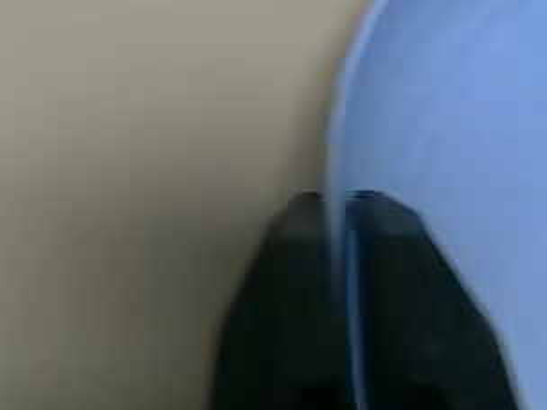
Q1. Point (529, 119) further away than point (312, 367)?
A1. Yes.

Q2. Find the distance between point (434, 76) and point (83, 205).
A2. 2.8 inches.

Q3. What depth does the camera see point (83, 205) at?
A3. 5.3 inches.

